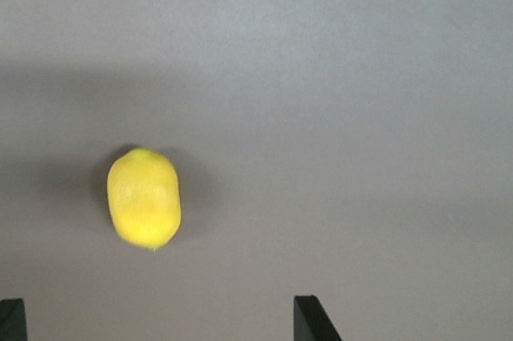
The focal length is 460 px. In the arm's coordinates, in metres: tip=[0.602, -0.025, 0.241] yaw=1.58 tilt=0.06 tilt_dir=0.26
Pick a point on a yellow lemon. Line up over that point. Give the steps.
Yellow lemon: at (142, 179)
Going straight down, the gripper lands at: (171, 167)
Gap right in the picture ≈ -0.021 m
Gap up in the picture ≈ -0.005 m
Picture right, in the arm's axes = (cos(yaw), sin(yaw)) = (cos(1.58), sin(1.58)) = (-0.009, 1.000)
Picture up, in the arm's axes = (-sin(yaw), cos(yaw)) = (-1.000, -0.009)
Move = gap right × picture right + gap up × picture up = -0.021 × (-0.009, 1.000) + (-0.005) × (-1.000, -0.009) = (0.005, -0.021) m
New position = tip + move = (0.602, -0.025) + (0.005, -0.021) = (0.607, -0.046) m
Length of the move = √(0.005² + (-0.021)²) = 0.022 m
Lined up before moving (within 0.02 m)? 0.022 ≥ 0.02, so no
